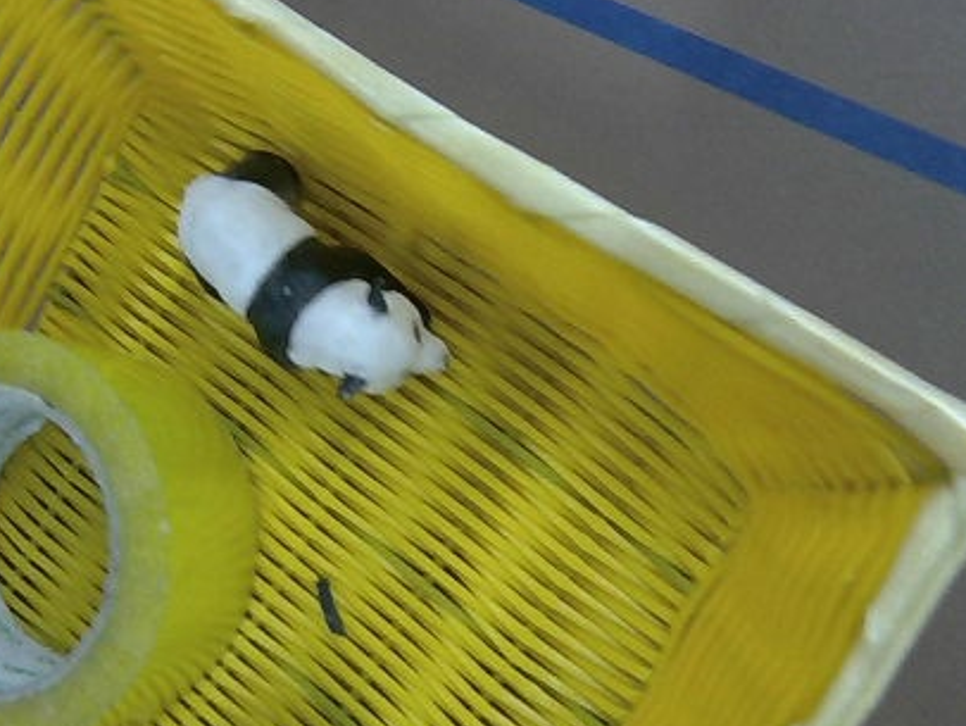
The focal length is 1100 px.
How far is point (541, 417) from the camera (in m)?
0.29
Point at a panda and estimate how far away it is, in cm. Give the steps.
Position in the image: (324, 308)
Edges: (203, 177), (396, 384)
Span in pixels = sqrt((396 - 203)^2 + (384 - 177)^2) = 283 px
Actual span ≈ 7.4 cm
Depth = focal length * actual span / span in pixels = 1100 * 7.4 / 283 = 28.8 cm
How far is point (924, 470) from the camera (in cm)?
20.6
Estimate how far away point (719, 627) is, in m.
0.26
